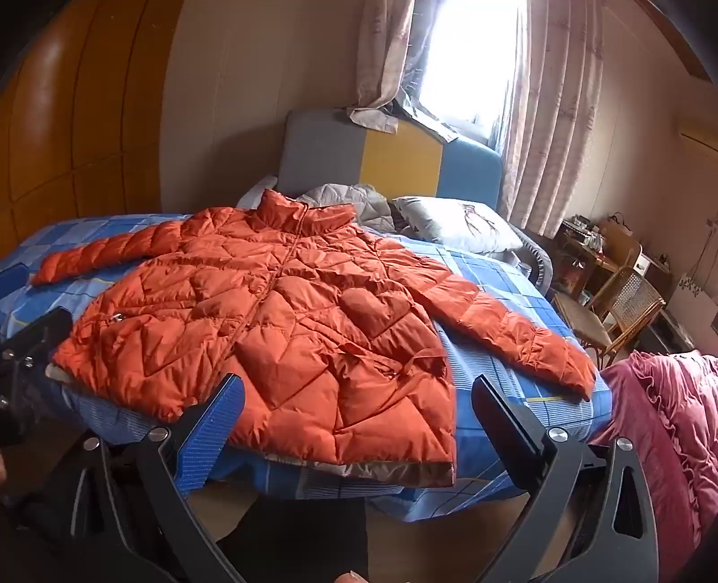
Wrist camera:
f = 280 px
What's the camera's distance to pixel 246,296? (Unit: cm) 34.2 centimetres
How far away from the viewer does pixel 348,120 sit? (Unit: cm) 105.4 centimetres
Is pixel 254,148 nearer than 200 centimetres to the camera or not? yes
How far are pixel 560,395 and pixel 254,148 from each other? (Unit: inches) 65.5 inches
